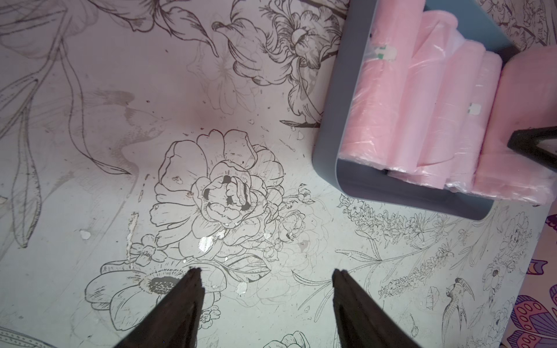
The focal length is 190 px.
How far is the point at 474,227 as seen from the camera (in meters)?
0.328

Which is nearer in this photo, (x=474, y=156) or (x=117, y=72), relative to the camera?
(x=117, y=72)

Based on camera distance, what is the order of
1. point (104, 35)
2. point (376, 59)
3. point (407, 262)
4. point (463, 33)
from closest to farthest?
point (104, 35), point (376, 59), point (463, 33), point (407, 262)

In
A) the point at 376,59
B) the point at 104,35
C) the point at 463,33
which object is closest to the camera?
the point at 104,35

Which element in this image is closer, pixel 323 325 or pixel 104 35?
pixel 104 35

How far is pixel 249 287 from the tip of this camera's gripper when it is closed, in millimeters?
108

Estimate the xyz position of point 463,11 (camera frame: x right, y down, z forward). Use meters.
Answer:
(0.176, -0.135, 0.177)

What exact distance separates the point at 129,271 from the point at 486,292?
0.614 metres

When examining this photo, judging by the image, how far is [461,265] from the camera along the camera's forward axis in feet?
1.100

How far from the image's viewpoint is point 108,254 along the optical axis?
139mm

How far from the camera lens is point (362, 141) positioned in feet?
0.489

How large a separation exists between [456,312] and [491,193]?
0.273 meters

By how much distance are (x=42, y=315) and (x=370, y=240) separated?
296 mm

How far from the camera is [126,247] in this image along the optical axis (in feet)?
0.466

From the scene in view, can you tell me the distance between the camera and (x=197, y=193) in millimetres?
154

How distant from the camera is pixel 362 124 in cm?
14.9

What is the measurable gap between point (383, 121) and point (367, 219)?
4.86 inches

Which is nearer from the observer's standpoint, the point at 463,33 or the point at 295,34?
the point at 295,34

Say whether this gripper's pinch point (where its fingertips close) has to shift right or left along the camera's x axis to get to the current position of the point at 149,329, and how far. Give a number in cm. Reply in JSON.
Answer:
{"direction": "left", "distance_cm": 3.8}

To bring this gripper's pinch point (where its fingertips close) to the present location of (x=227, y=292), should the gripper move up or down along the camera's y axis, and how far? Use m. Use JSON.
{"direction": "down", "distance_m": 0.054}

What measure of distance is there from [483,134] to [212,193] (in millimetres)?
292

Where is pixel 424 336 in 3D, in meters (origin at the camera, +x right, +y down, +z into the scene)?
(0.262, 0.262, 0.329)

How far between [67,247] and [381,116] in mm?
237

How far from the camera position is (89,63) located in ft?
0.387

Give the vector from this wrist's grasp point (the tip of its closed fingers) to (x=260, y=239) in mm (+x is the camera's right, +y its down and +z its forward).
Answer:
(-8, 10, 87)

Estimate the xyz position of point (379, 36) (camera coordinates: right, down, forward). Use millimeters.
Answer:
(81, -92, 143)

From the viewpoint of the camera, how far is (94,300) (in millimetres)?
141
